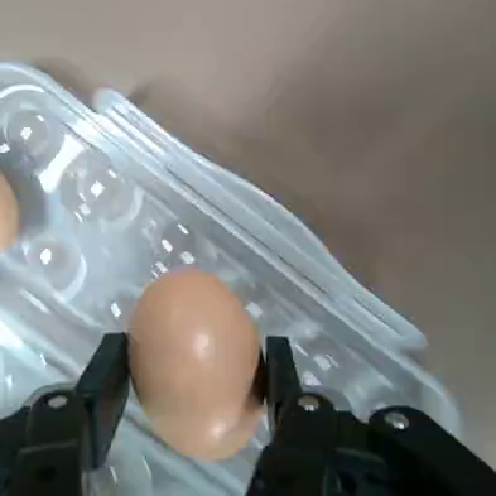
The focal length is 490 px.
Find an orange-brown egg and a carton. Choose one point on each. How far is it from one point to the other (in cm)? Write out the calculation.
Orange-brown egg: pixel (193, 361), depth ~ 13.1 cm
Carton: pixel (72, 194), depth ~ 25.4 cm
Difference across the image ~ 8.4 cm
Depth difference = 25.4 - 13.1 = 12.3 cm
Total distance = sqrt(difference across the image**2 + depth difference**2) = sqrt(8.4**2 + 12.3**2) = 14.9 cm
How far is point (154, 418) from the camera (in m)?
0.14
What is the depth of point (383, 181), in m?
0.26
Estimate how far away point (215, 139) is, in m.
0.25
